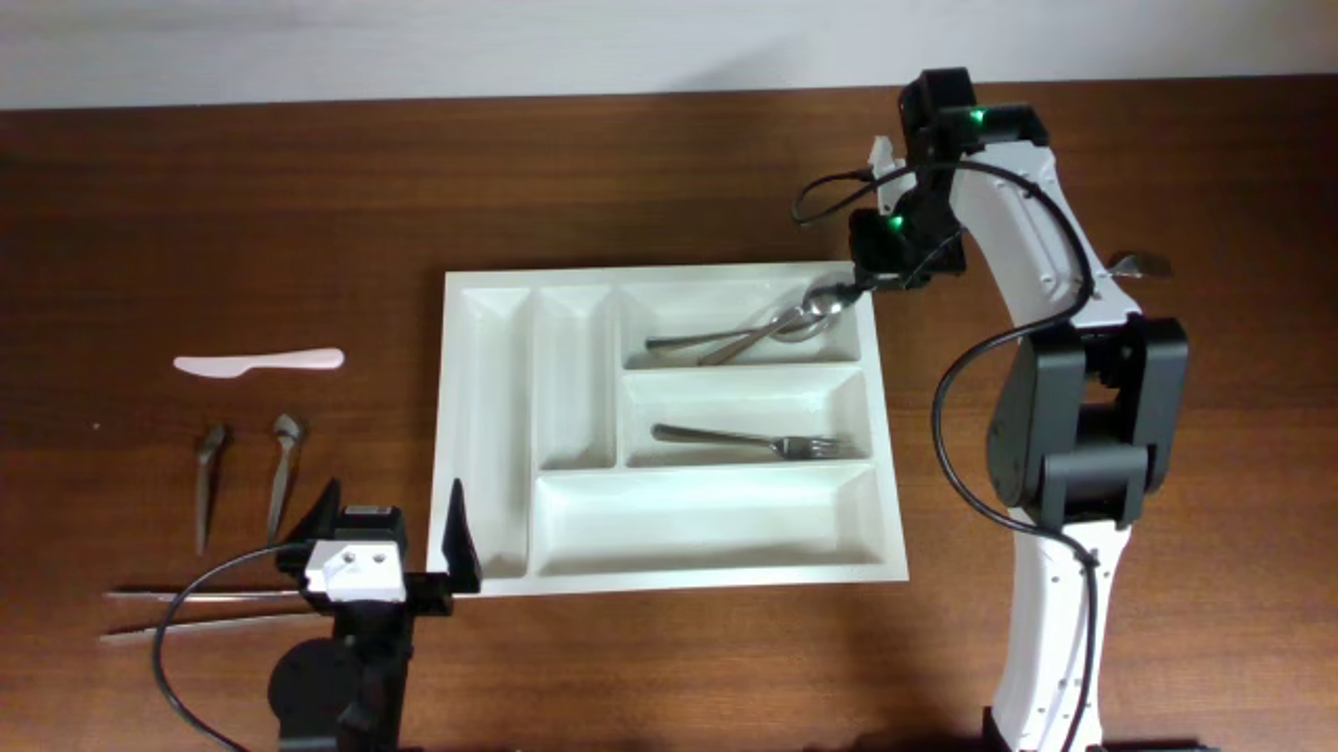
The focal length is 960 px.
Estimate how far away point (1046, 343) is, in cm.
55.8
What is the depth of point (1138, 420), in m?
0.573
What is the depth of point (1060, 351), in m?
0.555
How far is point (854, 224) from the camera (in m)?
0.870
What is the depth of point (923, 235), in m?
0.812
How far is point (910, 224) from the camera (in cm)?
82.3
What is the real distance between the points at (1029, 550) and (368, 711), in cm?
44.1
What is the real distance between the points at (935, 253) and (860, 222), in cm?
7.5
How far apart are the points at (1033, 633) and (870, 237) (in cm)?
37.7
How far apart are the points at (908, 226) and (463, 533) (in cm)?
45.0
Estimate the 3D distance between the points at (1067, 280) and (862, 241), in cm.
28.4
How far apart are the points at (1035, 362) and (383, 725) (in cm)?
48.6
